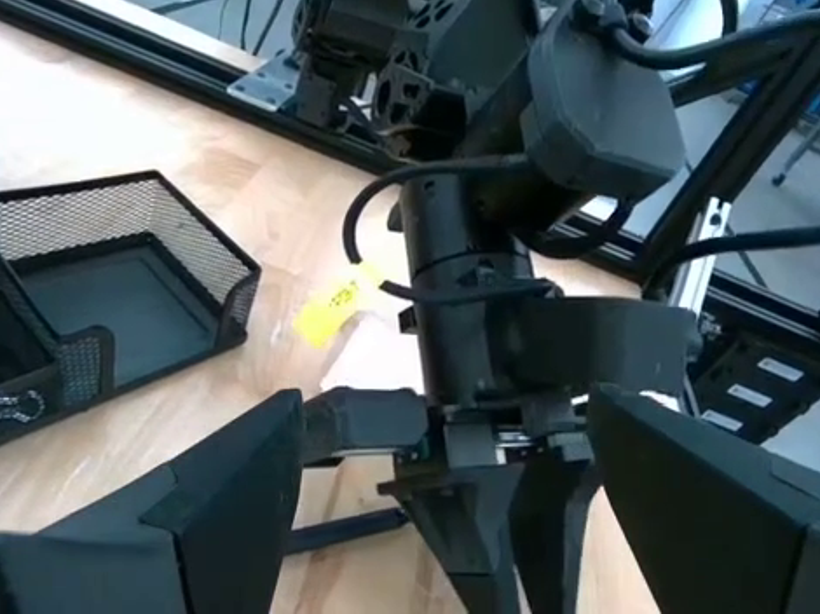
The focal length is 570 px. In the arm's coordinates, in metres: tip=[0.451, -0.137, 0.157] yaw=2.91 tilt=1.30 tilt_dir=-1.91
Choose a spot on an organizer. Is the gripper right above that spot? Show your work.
Organizer: at (126, 262)
Where the gripper would land: below the image
Error right in the image ≈ -0.122 m
Error up in the image ≈ 0.210 m
Image right, in the arm's axes = (cos(yaw), sin(yaw)) = (cos(2.91), sin(2.91)) = (-0.973, 0.230)
Image up, in the arm's axes = (-sin(yaw), cos(yaw)) = (-0.230, -0.973)
Move = error right * image right + error up * image up = -0.122 * (-0.973, 0.230) + 0.210 * (-0.230, -0.973) = (0.070, -0.232) m
New position = tip + move = (0.451, -0.137) + (0.070, -0.232) = (0.521, -0.369) m
Length of the move = sqrt(0.070^2 + (-0.232)^2) = 0.242 m
Lined up (within 0.02 m)? 0.242 >= 0.02, so no
